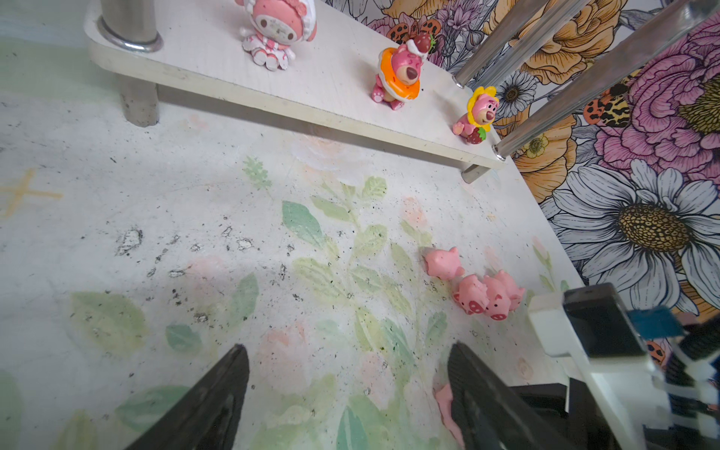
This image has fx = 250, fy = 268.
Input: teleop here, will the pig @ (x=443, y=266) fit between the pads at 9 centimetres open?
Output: yes
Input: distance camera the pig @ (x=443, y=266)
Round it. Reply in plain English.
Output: The estimated depth of the pig @ (x=443, y=266) from the camera is 28 centimetres.
